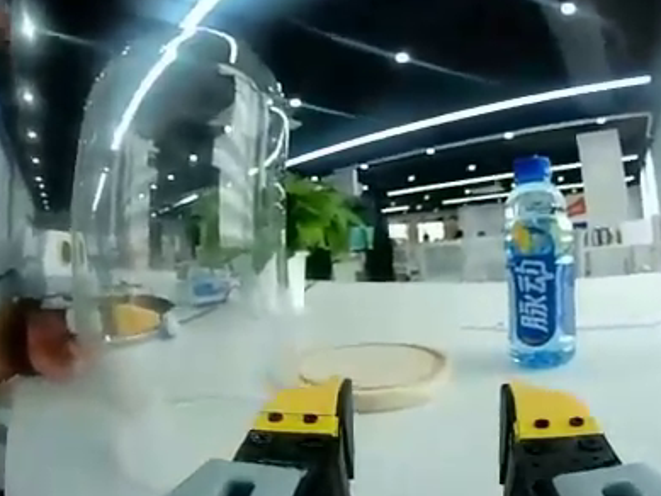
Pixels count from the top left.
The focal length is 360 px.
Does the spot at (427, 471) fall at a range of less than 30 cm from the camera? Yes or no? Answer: yes
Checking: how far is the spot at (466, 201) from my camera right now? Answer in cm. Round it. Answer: approx. 479 cm
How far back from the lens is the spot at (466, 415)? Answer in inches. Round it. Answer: approx. 9 in
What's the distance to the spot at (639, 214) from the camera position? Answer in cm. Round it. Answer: approx. 415 cm
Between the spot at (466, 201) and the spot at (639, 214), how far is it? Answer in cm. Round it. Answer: approx. 300 cm
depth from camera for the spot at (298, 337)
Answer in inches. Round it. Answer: approx. 22 in
